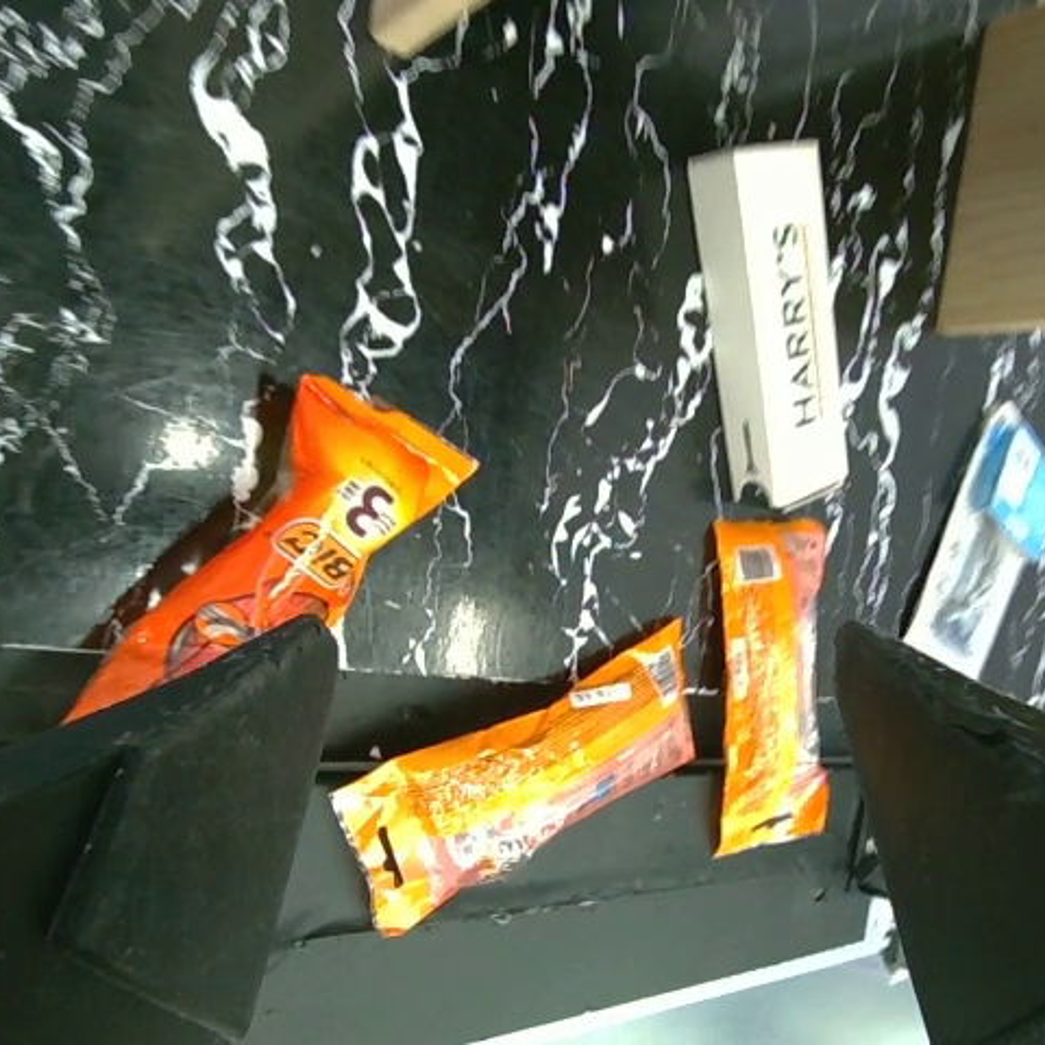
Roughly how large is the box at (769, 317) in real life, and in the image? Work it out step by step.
Physical span ~ 16.5 cm
Endpoints: (752, 147), (788, 505)
Apparent span = sqrt((788 - 752)**2 + (505 - 147)**2) = 360 px
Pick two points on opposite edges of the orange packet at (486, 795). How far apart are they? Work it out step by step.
Physical span ~ 16.8 cm
Endpoints: (362, 866), (682, 684)
Apparent span = sqrt((682 - 362)**2 + (866 - 684)**2) = 368 px
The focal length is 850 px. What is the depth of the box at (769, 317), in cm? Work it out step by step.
Distance from the camera = focal length * physical span / apparent span = 850 * 16.5 / 360 = 39.0 cm
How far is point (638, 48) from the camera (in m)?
0.37
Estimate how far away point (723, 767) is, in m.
0.46
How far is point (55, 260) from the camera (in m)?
0.25
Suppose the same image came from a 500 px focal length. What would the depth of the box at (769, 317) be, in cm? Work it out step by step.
Distance from the camera = focal length * physical span / apparent span = 500 * 16.5 / 360 = 22.9 cm
